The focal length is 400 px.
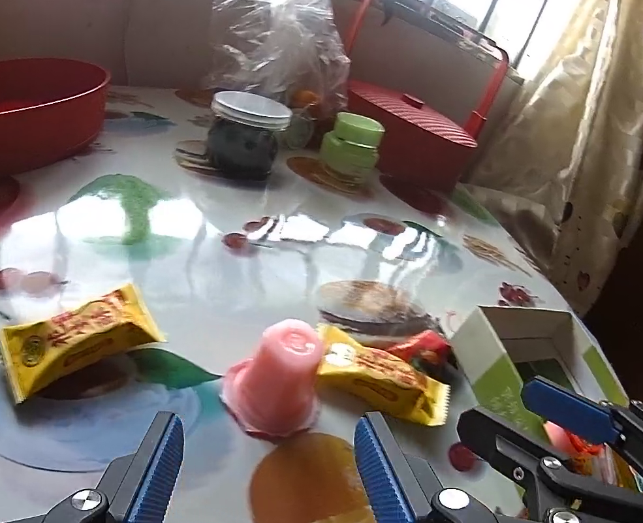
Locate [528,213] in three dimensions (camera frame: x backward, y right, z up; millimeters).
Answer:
(-708, 405, 104)

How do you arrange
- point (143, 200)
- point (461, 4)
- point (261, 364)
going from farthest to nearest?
point (461, 4)
point (143, 200)
point (261, 364)

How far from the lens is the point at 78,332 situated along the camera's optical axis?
148 millimetres

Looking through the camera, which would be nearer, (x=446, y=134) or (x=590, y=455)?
(x=590, y=455)

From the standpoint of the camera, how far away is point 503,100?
765mm

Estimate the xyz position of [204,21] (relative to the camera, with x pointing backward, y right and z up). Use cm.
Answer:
(-47.1, -14.6, 34.0)

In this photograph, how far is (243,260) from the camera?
256mm

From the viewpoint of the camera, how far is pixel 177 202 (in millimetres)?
281

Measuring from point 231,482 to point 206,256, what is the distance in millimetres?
144

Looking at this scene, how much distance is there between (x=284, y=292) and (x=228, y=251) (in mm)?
47

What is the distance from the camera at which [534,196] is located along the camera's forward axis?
75.6cm

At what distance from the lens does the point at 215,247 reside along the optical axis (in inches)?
10.11

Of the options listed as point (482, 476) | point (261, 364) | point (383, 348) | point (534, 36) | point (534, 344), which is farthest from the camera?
point (534, 36)

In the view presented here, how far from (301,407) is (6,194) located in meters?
0.253

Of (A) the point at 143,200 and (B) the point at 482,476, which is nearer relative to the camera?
(B) the point at 482,476

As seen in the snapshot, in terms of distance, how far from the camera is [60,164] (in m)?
0.271

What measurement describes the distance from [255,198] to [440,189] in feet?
0.964

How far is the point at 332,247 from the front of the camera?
0.305 metres

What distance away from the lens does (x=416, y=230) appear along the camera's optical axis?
390mm

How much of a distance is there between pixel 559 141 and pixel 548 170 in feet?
0.232

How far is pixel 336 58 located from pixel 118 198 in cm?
30.7

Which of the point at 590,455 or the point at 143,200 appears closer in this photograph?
the point at 590,455

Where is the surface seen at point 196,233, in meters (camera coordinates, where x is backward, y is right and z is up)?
(-0.261, -0.083, 0.020)
